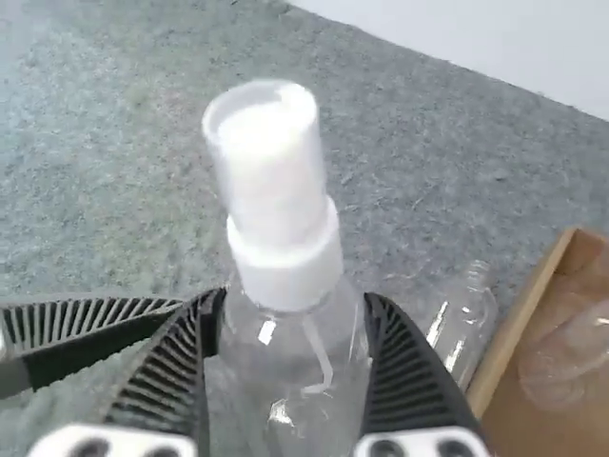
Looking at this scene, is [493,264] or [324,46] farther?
[324,46]

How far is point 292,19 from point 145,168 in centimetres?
28.3

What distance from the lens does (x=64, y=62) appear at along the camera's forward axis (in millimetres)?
514

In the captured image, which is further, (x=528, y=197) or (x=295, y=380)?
(x=528, y=197)

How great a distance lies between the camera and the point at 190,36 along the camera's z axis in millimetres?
536

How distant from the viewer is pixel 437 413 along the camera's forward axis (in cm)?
8.5

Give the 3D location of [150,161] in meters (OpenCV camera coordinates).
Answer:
(-0.159, -0.066, 0.421)

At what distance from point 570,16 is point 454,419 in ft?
1.548

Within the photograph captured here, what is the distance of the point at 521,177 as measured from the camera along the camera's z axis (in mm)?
410

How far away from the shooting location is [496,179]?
1.345ft

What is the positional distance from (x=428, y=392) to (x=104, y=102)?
486 mm

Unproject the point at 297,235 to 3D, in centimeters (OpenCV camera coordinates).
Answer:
(-0.3, 0.1, 9.3)

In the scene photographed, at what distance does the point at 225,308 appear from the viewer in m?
0.119

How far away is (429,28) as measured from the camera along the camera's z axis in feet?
1.650

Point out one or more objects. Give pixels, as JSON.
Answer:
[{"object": "uncapped bottle", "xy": [463, 307]}]

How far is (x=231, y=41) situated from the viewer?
1.750ft

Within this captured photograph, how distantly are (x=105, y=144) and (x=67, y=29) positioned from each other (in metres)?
0.238

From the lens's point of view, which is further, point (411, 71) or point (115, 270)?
point (411, 71)
